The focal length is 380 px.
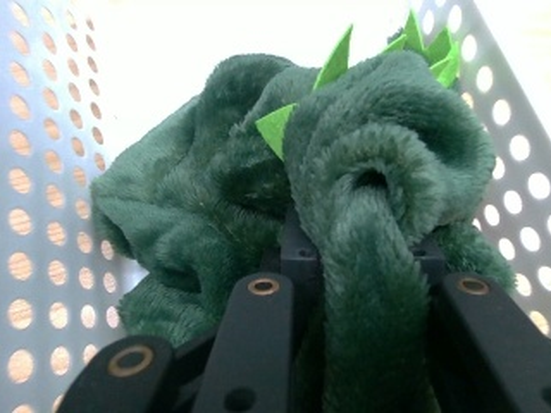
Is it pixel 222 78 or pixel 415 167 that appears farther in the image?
pixel 222 78

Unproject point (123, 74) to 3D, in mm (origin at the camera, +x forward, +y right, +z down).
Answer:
(211, -82, -72)

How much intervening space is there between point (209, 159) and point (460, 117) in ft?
0.274

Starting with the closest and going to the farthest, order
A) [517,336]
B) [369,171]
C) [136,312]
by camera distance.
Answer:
[517,336]
[369,171]
[136,312]

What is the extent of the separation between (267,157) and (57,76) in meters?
0.111

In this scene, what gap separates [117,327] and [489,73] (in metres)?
0.171

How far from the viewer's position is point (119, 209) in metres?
0.141

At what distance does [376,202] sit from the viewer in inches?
3.05

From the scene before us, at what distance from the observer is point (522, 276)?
0.129 metres

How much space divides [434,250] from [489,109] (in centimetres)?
7.7

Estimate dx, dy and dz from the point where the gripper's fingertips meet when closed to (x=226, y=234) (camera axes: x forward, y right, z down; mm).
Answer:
(12, -35, 2)

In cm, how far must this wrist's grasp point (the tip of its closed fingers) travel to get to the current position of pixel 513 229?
6.9

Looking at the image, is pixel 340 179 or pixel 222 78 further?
pixel 222 78

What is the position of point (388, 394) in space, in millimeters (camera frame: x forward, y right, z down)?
(74, 23, 38)

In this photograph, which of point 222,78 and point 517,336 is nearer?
point 517,336

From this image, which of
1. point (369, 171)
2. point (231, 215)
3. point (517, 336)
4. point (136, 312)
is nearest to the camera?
point (517, 336)

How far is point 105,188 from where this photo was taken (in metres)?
0.144

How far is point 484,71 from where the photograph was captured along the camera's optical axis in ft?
0.410

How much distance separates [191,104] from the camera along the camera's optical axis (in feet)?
0.504

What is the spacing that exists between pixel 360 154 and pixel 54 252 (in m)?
0.112

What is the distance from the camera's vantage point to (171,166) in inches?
5.65

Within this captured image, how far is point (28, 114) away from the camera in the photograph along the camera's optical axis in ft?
0.458

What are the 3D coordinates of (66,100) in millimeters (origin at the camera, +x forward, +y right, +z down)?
(165, -88, -45)

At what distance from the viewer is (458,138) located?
0.081m

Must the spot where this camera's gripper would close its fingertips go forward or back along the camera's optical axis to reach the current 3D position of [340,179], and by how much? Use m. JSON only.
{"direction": "back", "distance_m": 0.030}

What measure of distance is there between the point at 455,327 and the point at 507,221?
8.7 cm

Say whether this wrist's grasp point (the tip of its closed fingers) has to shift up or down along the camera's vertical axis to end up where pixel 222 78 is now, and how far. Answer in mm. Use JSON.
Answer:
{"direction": "up", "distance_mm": 50}
